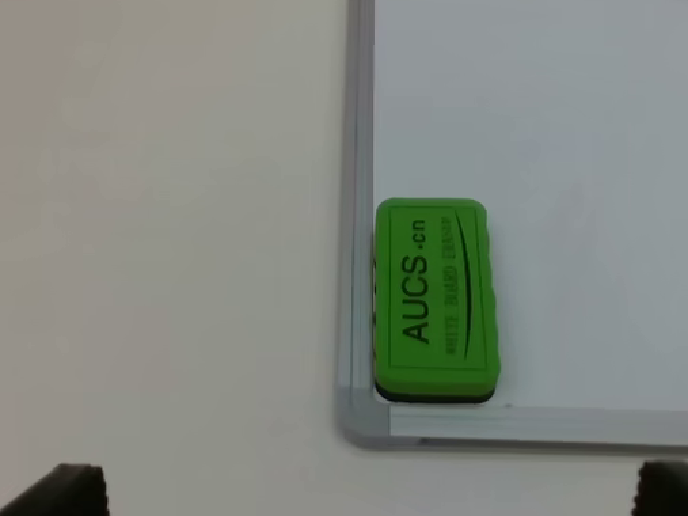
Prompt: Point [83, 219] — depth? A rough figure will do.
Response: 455 mm

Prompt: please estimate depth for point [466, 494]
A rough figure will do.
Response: 368 mm

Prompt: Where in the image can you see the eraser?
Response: [436, 299]

